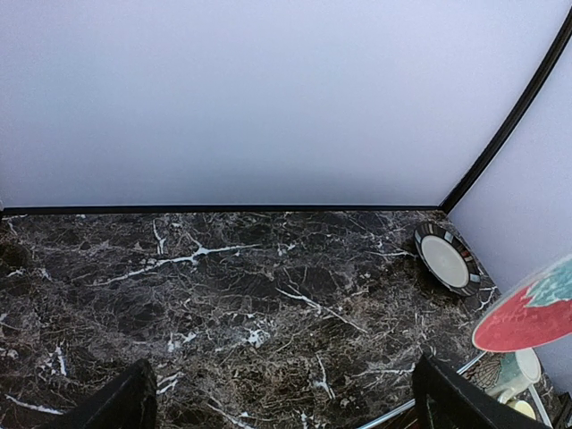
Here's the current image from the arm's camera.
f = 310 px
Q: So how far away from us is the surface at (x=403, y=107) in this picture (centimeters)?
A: Roughly 55.3 cm from the viewpoint.
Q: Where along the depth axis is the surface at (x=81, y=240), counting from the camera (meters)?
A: Close to 0.407 m.
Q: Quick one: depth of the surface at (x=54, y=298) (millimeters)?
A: 331 mm or so.
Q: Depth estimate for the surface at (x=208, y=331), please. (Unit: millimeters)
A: I'd say 388 mm.
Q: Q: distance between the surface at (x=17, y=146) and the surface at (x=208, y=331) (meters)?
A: Close to 0.404 m.
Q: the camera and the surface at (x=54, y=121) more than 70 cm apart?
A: No.
